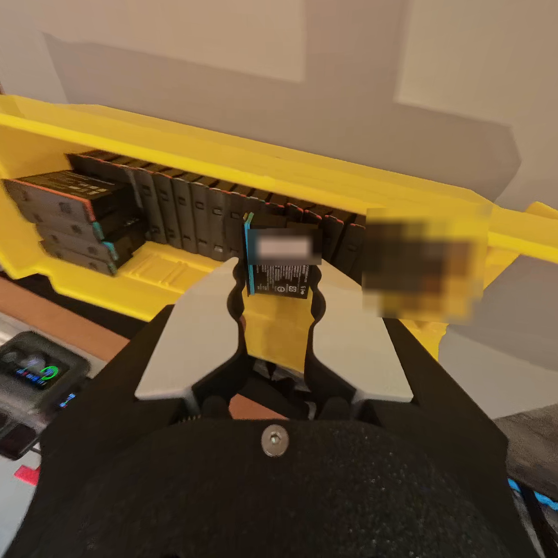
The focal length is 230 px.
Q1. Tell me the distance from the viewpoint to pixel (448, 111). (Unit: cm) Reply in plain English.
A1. In camera coordinates, pixel (448, 111) has a depth of 12.9cm.

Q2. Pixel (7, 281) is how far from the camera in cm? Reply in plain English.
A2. The camera is separated from pixel (7, 281) by 26.3cm.

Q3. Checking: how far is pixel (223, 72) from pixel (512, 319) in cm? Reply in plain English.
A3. The distance of pixel (223, 72) from pixel (512, 319) is about 28.5cm.

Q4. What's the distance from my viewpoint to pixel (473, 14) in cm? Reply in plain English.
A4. Seen from the camera, pixel (473, 14) lies at a depth of 10.6cm.

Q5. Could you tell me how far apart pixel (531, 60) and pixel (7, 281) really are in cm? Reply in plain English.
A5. From pixel (531, 60) to pixel (7, 281) it is 46.2cm.

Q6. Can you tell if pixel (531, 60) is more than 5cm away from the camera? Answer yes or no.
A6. Yes

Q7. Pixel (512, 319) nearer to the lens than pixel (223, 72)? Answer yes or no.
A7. No

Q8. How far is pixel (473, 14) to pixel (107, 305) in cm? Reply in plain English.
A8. The vector from pixel (473, 14) to pixel (107, 305) has a length of 24.7cm.

